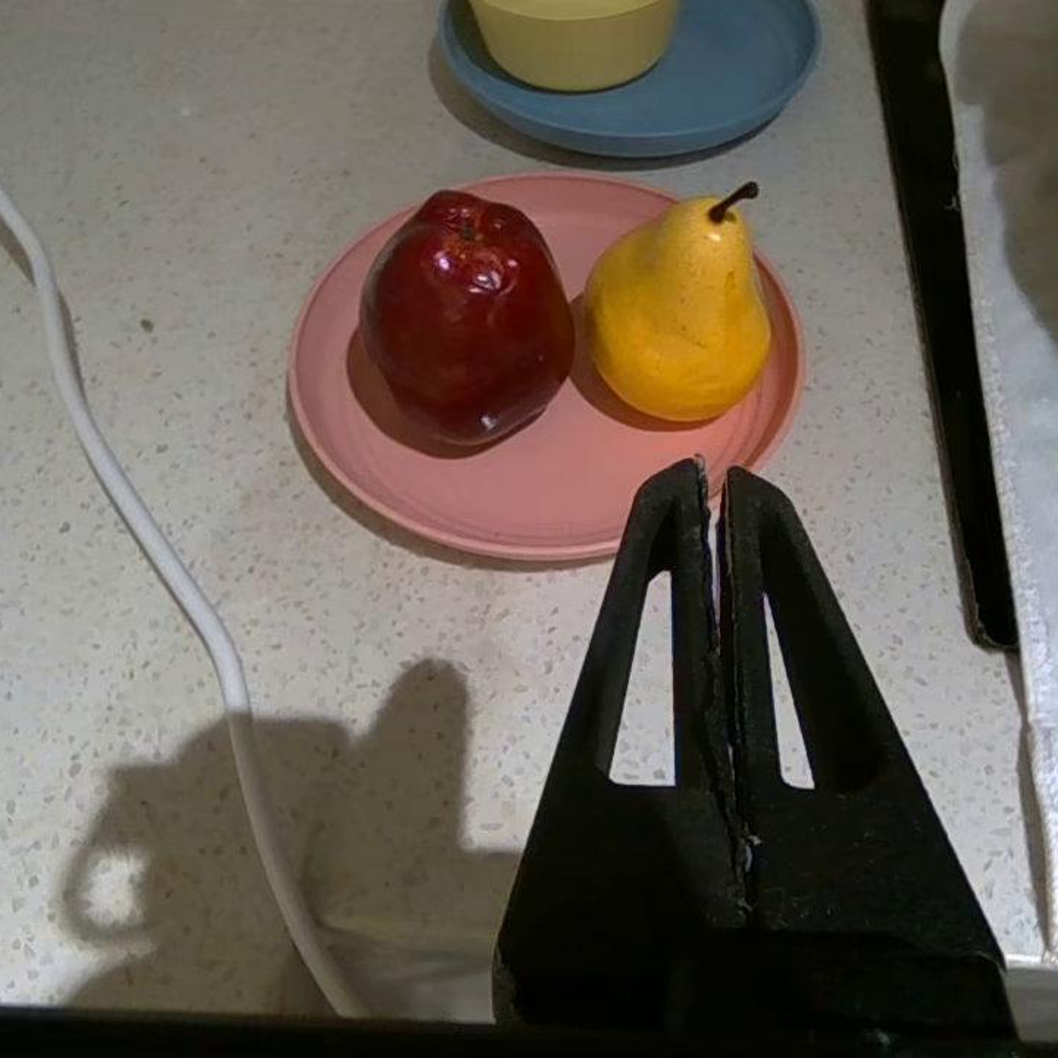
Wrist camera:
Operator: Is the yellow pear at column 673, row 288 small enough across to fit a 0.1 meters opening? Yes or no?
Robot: Yes
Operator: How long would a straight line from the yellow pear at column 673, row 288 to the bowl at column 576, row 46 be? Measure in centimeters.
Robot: About 18.0 centimeters
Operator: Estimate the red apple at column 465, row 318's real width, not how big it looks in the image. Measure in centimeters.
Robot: About 6.5 centimeters
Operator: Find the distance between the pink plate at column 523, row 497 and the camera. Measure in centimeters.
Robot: About 33.3 centimeters
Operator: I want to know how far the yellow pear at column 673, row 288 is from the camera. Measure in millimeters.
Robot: About 310 millimeters
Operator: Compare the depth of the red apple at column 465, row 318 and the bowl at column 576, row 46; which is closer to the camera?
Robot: The red apple
